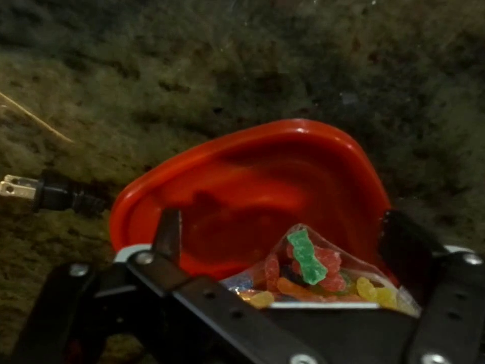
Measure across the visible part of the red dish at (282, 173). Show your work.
Physical size ≈ 14.4 cm
Edge pixels: (113, 205), (385, 193)
Size in the image = √((385 - 113)² + (205 - 193)²) = 272 px
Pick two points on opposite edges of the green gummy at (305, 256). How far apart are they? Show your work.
Physical size ≈ 2.8 cm
Edge pixels: (293, 232), (319, 281)
Size in the image = √((319 - 293)² + (281 - 232)²) = 55 px
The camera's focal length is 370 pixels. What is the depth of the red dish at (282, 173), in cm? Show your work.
Depth = focal length · physical size / size in the image = 370 · 14.4 / 272 = 19.6 cm
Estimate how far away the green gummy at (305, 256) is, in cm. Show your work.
Depth = focal length · physical size / size in the image = 370 · 2.8 / 55 = 18.8 cm
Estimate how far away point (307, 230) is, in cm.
20.7
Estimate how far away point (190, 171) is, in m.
0.193
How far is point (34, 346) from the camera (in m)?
0.081
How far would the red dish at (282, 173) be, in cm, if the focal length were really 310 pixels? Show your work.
Depth = focal length · physical size / size in the image = 310 · 14.4 / 272 = 16.4 cm
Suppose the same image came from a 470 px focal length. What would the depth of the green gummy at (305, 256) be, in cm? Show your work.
Depth = focal length · physical size / size in the image = 470 · 2.8 / 55 = 23.9 cm
